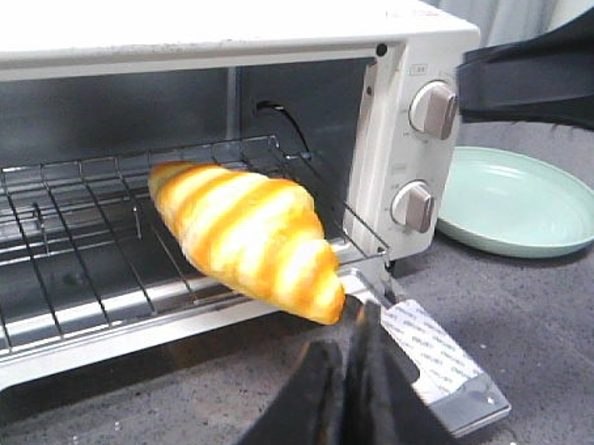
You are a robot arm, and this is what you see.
**Does the bread at pixel [246, 227] fit in 17 centimetres of space side to side? Write 1 for yes and 0 for no.**
1

**Ranking the bread at pixel [246, 227] and the plate at pixel [512, 204] by distance from the camera, which comes out farther?**
the plate

**What depth would a depth sensor at the camera report for the oven at pixel [84, 73]? I need it in centimetres.**
30.4 centimetres

